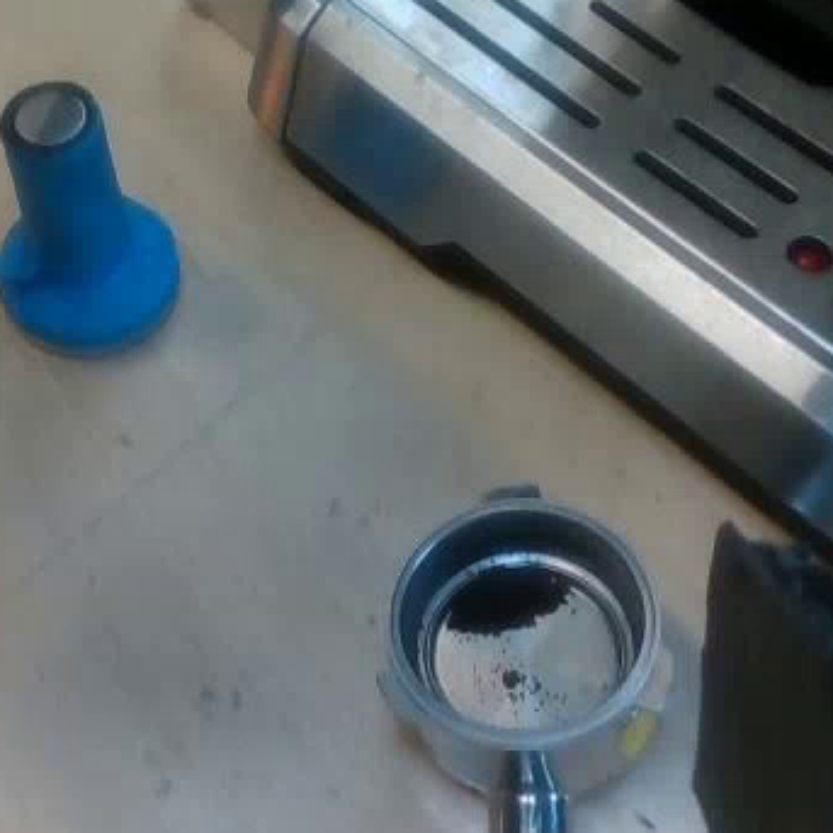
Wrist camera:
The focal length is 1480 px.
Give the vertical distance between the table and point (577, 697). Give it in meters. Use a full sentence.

Measured up from the table, point (577, 697) is at 0.019m.

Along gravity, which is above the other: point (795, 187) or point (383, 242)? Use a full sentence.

The one that's higher is point (795, 187).

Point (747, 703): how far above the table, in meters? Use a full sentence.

Measured up from the table, point (747, 703) is at 0.240m.

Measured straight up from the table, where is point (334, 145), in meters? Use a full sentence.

Measured up from the table, point (334, 145) is at 0.028m.

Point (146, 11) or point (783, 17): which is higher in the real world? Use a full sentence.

Of point (146, 11) and point (783, 17), point (783, 17) is higher.

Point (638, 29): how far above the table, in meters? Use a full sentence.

Relative to the table, the height of point (638, 29) is 0.056m.

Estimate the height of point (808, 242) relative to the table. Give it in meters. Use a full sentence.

Measured up from the table, point (808, 242) is at 0.054m.

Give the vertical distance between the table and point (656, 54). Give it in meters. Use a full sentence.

Point (656, 54) is 0.052m above the table.

